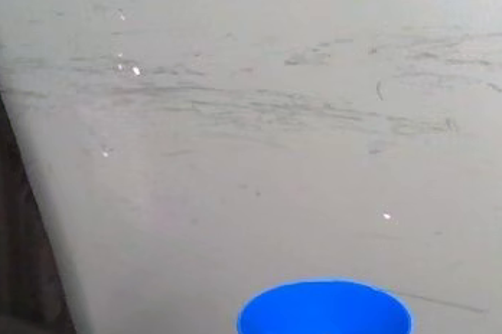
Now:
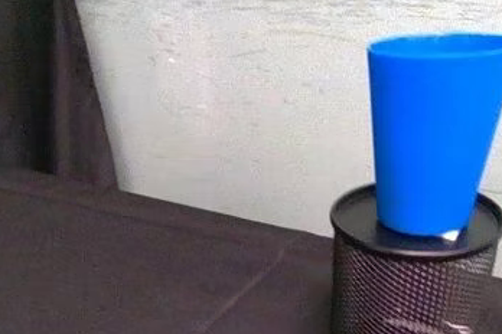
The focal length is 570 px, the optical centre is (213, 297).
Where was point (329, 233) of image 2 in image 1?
hidden
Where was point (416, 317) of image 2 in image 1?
out of view
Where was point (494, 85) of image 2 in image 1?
out of view
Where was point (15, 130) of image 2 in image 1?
out of view
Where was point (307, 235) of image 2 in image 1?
out of view
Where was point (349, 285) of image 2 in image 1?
out of view
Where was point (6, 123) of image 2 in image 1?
out of view
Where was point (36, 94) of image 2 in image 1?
out of view
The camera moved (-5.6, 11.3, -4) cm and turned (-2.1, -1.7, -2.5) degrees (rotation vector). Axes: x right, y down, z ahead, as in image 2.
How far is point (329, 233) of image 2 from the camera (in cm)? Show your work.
Match in image 1: hidden, so can't triangulate
Estimated depth ≈ 79.8 cm
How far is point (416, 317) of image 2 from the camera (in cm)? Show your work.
Match in image 1: out of view, so can't triangulate
Estimated depth ≈ 27.1 cm
